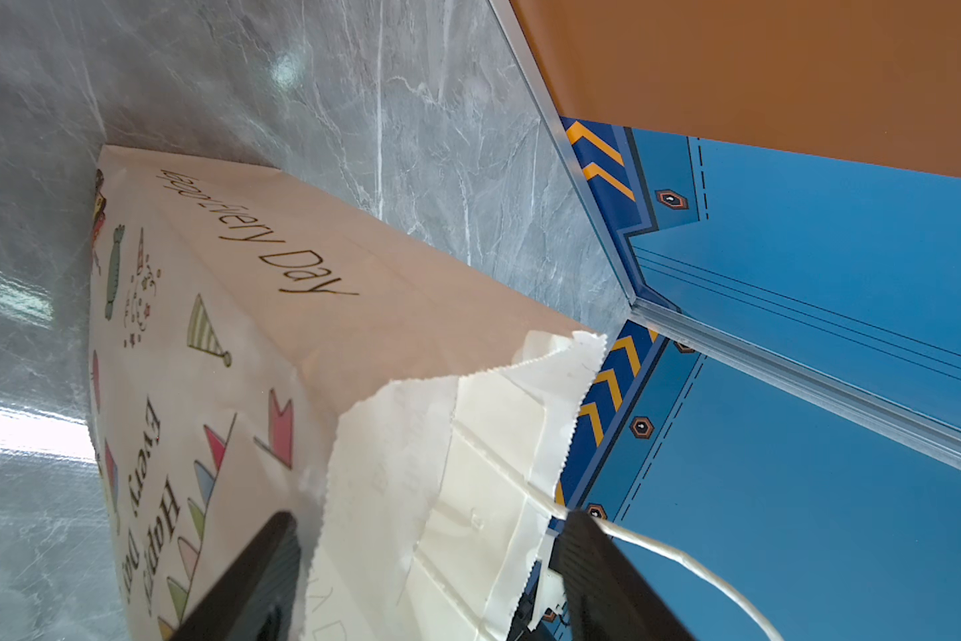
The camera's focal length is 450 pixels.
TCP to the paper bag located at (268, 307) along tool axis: 4.8 cm
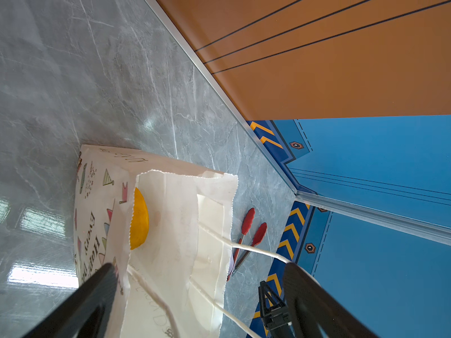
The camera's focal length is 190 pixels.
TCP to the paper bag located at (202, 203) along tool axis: 13.3 cm
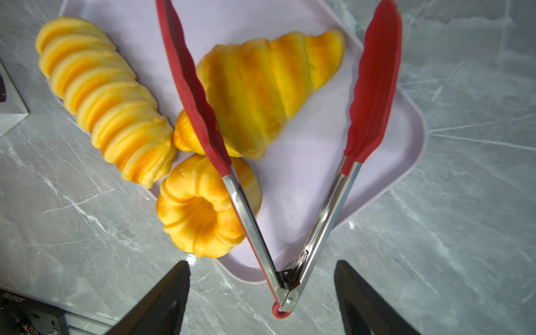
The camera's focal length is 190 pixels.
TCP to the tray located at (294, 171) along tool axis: 9.1 cm
